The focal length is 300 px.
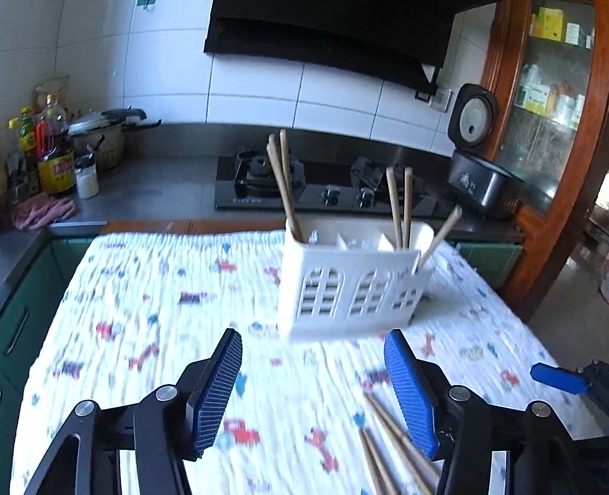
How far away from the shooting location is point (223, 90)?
92.8 centimetres

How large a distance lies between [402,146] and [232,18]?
0.860 meters

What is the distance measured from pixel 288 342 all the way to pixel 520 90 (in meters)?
1.419

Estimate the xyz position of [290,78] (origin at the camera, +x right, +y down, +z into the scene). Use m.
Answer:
(-0.054, -0.620, 0.957)

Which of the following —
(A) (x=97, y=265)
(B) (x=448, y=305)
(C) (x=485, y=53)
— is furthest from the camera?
(C) (x=485, y=53)

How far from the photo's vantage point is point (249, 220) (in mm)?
627

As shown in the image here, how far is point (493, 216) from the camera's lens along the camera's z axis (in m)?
0.959

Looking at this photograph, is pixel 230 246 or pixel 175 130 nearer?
pixel 230 246

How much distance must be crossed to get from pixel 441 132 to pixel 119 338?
1.408m

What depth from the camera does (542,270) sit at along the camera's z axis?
896 millimetres

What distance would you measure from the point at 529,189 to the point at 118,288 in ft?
4.657

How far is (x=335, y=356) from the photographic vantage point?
34.7 centimetres

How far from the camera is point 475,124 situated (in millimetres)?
1035

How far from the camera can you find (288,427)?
26.0 cm

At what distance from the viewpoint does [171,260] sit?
0.462m

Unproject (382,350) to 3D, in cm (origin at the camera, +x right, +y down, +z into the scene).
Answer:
(10.1, 13.4, 36.3)

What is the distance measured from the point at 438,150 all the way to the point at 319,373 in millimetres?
1276

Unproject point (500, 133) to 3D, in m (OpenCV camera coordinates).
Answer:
(0.883, -0.530, 1.059)

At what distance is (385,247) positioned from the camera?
37.2 centimetres

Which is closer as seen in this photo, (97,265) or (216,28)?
(97,265)

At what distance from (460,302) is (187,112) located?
1.031 metres

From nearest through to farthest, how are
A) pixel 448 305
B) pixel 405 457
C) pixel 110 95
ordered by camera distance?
pixel 405 457, pixel 448 305, pixel 110 95

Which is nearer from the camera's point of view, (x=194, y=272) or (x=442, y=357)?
(x=442, y=357)
